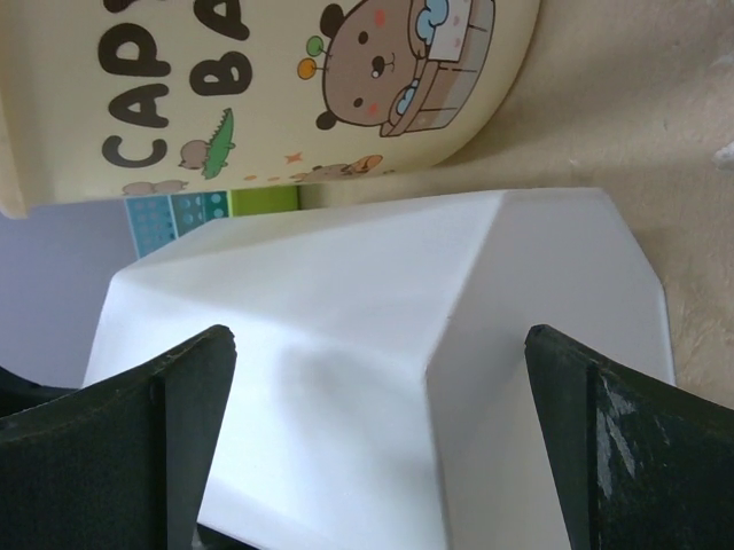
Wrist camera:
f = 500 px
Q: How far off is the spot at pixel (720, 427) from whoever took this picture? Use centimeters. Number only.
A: 7.0
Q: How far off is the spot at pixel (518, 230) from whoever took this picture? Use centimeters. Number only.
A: 16.0
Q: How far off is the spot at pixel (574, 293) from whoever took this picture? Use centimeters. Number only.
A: 17.2
